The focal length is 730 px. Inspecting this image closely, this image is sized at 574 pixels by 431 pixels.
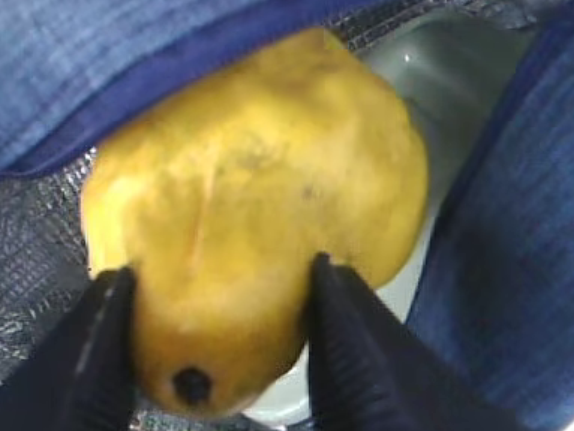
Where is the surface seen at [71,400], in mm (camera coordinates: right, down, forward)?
(-23, 20, 80)

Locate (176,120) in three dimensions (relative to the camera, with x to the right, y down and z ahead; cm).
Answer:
(-1.8, -1.5, 11.7)

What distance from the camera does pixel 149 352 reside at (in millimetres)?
108

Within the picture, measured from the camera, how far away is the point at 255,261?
111 mm

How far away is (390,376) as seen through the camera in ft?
0.283

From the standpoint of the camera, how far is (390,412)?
81 millimetres

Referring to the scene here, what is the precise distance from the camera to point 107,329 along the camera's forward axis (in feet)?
0.312

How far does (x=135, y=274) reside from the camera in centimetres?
11.3

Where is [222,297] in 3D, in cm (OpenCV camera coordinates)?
(-0.9, 1.2, 10.8)

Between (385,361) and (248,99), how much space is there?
0.048 meters

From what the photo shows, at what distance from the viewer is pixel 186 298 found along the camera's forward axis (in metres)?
0.107

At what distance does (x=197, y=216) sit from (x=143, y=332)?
0.75 inches

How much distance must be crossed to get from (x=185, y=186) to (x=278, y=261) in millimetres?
18

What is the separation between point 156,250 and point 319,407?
34mm

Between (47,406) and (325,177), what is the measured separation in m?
0.057

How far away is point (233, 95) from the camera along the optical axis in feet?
0.385

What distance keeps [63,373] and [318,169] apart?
51 millimetres

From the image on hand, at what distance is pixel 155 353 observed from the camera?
0.354ft
